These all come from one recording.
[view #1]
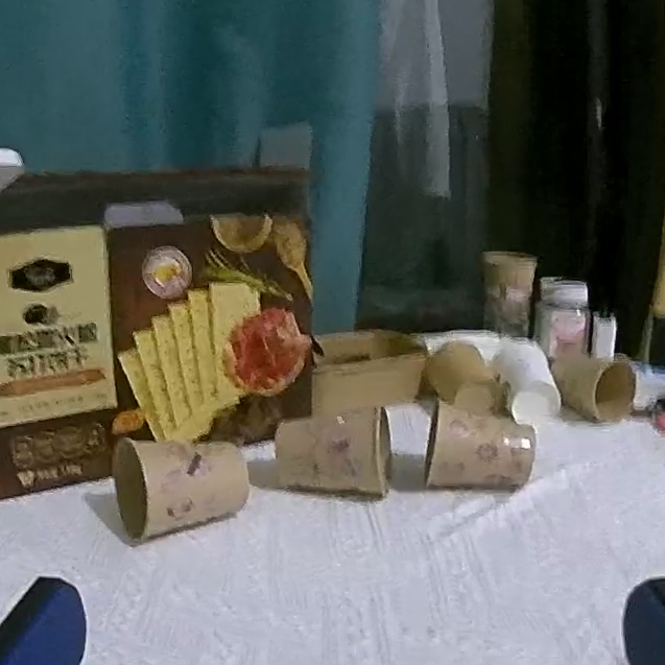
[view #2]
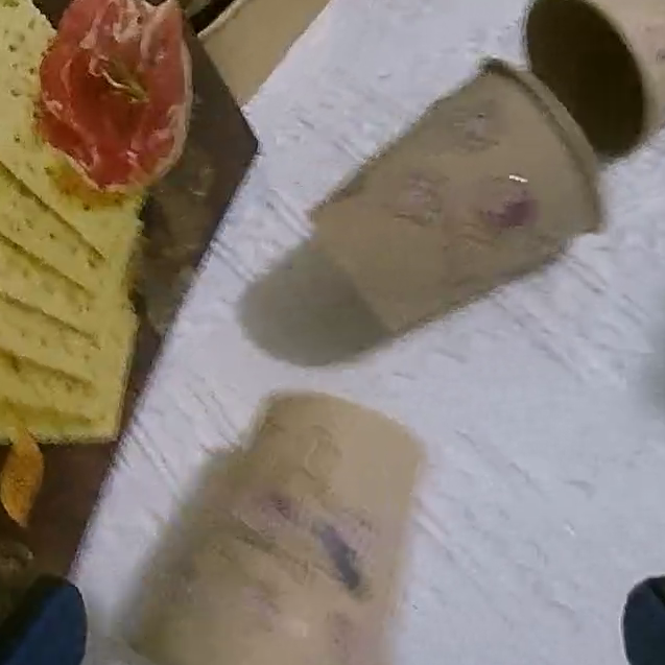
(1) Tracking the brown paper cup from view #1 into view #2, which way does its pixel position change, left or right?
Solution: right
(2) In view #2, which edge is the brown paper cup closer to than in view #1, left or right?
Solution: right
